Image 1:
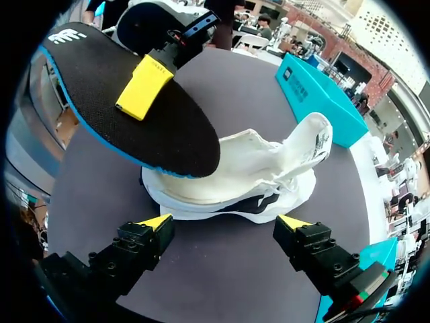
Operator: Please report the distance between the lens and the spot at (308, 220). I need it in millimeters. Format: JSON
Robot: {"estimate_mm": 246}
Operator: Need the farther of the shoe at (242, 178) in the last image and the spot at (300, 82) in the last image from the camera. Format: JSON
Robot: {"estimate": "spot at (300, 82) in the last image"}
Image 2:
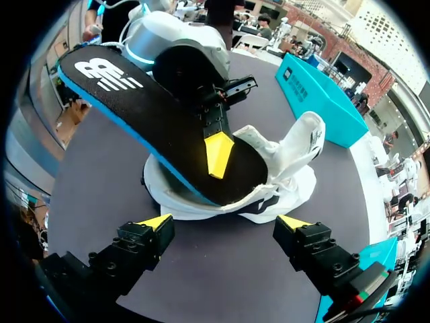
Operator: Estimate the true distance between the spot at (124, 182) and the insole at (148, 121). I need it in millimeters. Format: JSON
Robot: {"estimate_mm": 182}
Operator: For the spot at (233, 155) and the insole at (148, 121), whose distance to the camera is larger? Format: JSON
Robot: {"estimate": "spot at (233, 155)"}
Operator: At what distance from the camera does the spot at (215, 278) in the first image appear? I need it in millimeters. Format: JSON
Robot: {"estimate_mm": 166}
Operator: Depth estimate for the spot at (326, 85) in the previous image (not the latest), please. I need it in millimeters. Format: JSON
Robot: {"estimate_mm": 504}
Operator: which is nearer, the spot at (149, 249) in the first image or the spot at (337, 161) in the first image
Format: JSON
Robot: {"estimate": "spot at (149, 249) in the first image"}
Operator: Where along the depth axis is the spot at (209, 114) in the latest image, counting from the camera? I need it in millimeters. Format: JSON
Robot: {"estimate_mm": 144}
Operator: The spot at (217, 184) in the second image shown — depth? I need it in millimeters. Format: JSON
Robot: {"estimate_mm": 127}
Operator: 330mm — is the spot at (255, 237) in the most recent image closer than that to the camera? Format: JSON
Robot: {"estimate": true}
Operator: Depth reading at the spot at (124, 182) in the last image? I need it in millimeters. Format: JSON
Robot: {"estimate_mm": 200}
